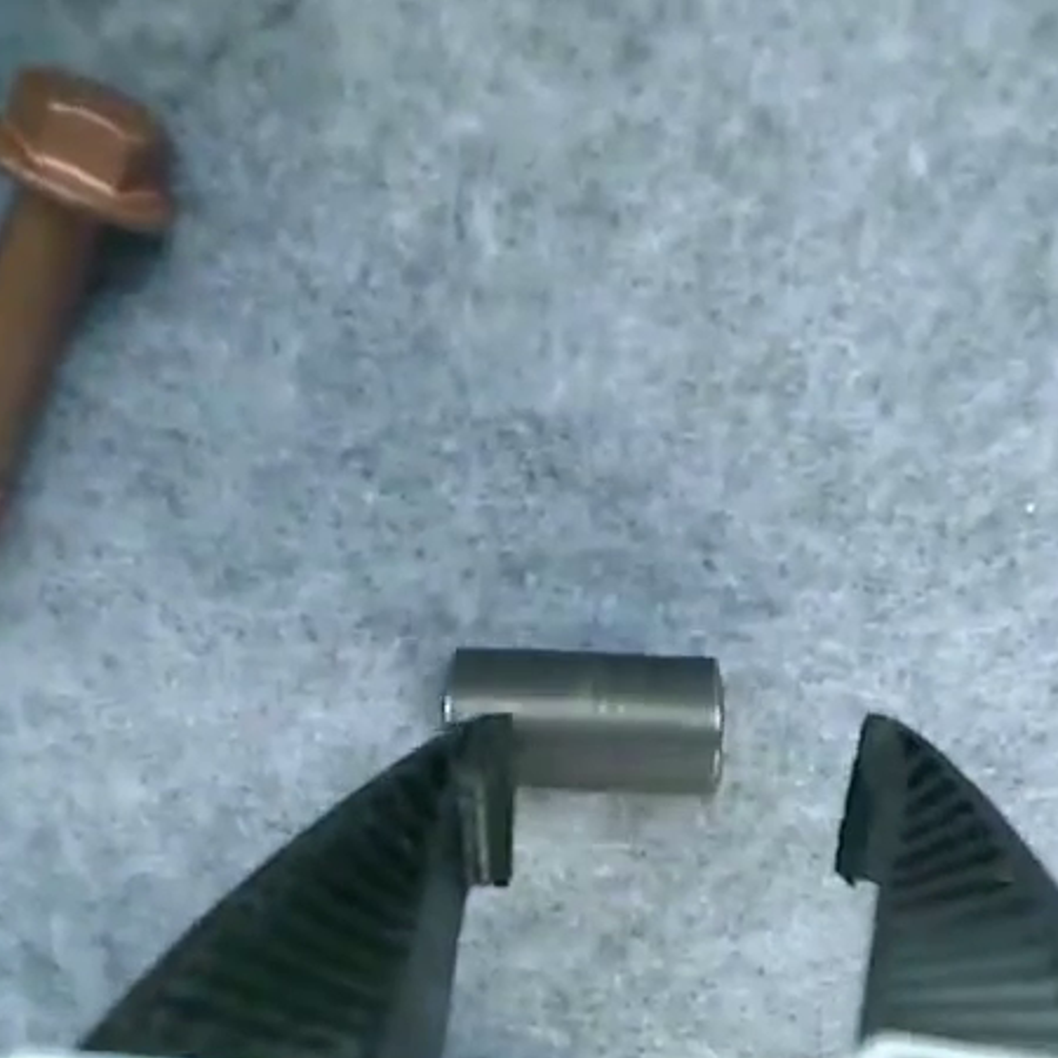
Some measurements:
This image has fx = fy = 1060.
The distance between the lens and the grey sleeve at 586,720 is 13.3 centimetres.
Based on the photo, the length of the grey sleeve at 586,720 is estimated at 3.6 centimetres.
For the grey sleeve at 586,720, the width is 1.8 centimetres.
